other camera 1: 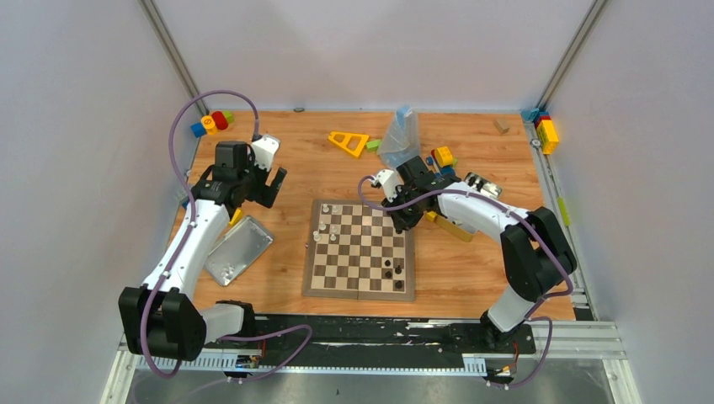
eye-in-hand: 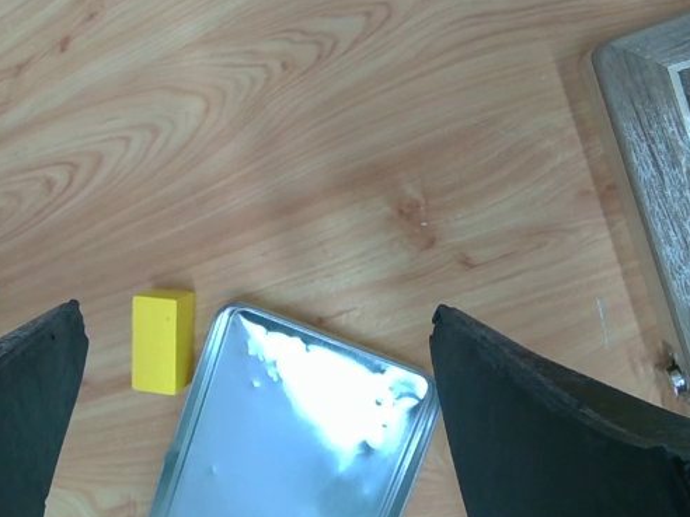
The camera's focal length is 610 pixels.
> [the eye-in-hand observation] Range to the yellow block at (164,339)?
approximately 29.7 cm
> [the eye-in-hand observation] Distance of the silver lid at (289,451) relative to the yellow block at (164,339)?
approximately 8.9 cm
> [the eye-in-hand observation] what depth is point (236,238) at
approximately 31.1 cm
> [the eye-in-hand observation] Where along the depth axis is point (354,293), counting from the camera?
approximately 30.7 cm
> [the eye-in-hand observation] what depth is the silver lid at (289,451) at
approximately 31.9 cm
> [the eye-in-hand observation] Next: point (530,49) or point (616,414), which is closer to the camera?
point (616,414)
